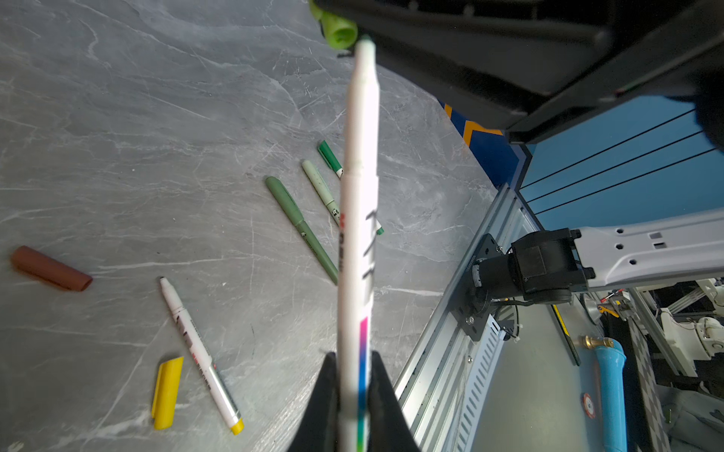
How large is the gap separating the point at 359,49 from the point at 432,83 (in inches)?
1.27

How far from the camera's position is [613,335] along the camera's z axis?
62.6cm

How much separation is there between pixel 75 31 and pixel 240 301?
0.279 meters

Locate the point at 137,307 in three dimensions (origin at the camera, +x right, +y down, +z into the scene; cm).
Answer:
(-16.6, 6.2, 19.6)

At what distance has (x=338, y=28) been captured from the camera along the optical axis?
3.20 inches

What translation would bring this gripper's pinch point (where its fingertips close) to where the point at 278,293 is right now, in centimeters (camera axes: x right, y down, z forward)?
(-7.4, 1.7, 16.1)

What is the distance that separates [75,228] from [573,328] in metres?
0.830

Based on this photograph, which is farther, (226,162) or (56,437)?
(226,162)

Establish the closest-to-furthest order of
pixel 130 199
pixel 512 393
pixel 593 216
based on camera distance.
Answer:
pixel 130 199 < pixel 512 393 < pixel 593 216

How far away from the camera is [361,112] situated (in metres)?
0.066

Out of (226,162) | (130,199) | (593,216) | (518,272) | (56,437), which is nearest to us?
(56,437)

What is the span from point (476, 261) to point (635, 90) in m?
0.408

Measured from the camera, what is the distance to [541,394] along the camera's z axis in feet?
1.415

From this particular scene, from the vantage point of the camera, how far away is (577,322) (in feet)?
1.937

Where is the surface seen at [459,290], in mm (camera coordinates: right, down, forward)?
(171, 103, 404)

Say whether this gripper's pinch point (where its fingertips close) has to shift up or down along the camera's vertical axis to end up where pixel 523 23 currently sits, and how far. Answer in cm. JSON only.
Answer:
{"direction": "up", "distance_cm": 9.5}

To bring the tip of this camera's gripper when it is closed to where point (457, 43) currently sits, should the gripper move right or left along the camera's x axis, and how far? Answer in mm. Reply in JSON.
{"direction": "right", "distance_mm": 29}

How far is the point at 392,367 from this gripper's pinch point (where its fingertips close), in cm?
23.5

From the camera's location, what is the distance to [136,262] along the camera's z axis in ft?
0.670

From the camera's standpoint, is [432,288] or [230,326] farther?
[432,288]

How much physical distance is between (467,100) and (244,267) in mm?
229

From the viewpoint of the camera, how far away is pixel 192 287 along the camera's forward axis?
0.219 m

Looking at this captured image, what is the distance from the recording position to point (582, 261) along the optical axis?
1.017ft

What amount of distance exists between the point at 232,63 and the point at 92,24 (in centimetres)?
12.3

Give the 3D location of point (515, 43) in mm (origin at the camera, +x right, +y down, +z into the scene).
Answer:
(40, -41, 63)

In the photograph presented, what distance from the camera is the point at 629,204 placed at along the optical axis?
520mm

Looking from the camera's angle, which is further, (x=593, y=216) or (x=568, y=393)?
(x=593, y=216)
